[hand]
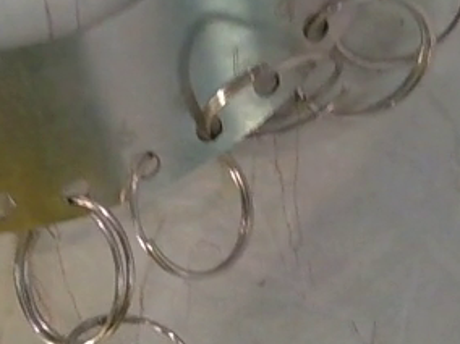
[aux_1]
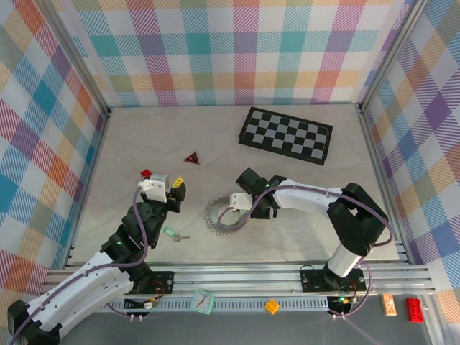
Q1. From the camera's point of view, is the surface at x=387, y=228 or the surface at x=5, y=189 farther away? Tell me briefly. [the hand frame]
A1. The surface at x=387, y=228 is more distant.

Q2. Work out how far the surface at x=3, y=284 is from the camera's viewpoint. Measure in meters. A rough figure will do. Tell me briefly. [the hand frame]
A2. The camera is 0.10 m from the surface at x=3, y=284.

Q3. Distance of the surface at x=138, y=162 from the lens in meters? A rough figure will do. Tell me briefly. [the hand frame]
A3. That's 0.10 m.

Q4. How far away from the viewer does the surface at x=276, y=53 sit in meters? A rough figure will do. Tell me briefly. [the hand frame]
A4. The camera is 0.11 m from the surface at x=276, y=53.

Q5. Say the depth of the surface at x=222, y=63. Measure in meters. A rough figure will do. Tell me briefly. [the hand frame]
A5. The camera is 0.10 m from the surface at x=222, y=63.

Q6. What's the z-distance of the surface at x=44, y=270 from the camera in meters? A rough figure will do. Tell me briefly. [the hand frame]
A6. 0.10 m or so.

